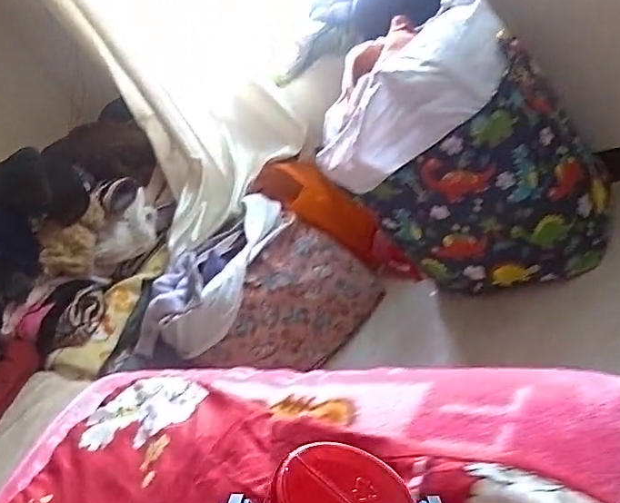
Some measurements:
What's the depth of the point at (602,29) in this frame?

roughly 110.6 centimetres

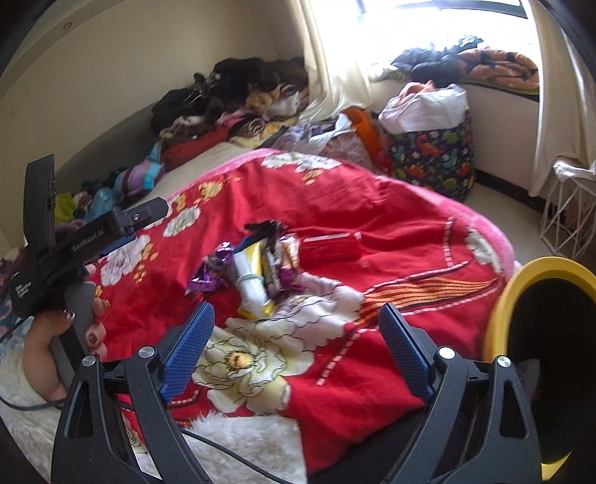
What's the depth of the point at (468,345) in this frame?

roughly 16.5 centimetres

